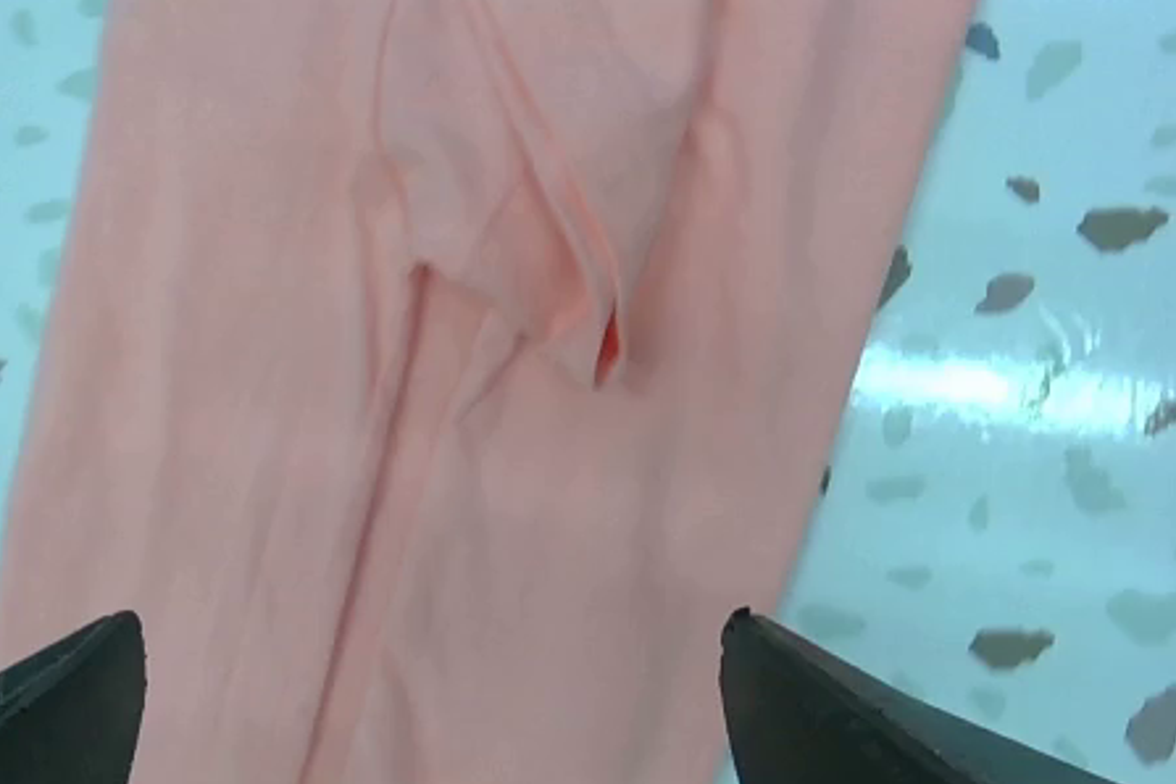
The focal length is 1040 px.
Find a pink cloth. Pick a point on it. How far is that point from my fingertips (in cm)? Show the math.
Where the fingertips would meet: pixel (429, 638), depth ≈ 14.9 cm
Pink cloth: pixel (498, 193), depth ≈ 26.3 cm
Ahead = object depth - fingertip depth = 26.3 - 14.9 = 11.4 cm
Right of the fingertips ≈ 1.6 cm
Down from the fingertips ≈ -9.9 cm
Total distance = √(ahead² + right² + down²) = √(11.4² + 1.6² + (-9.9)²) = 15.2 cm
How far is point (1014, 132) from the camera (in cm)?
25.2
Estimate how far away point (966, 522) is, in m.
0.265
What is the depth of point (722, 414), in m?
0.276
